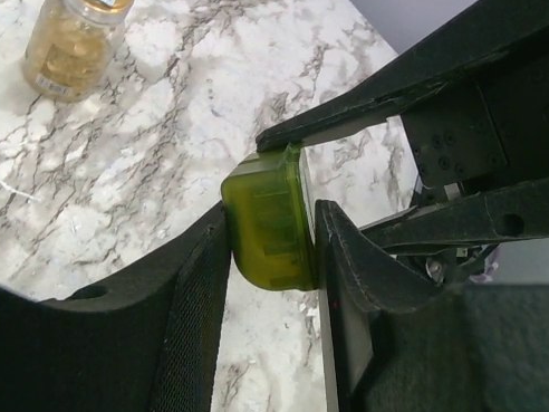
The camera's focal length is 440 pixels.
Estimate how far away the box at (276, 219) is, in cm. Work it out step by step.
True size ~ 2.5 cm
Edge pixels: (228, 225), (310, 216)
Apparent size = sqrt((310 - 228)**2 + (225 - 216)**2) = 82 px
Depth = focal length * true size / apparent size = 440 * 2.5 / 82 = 13.4 cm
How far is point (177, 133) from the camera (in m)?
0.367
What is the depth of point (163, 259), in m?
0.093
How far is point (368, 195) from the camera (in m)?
0.498
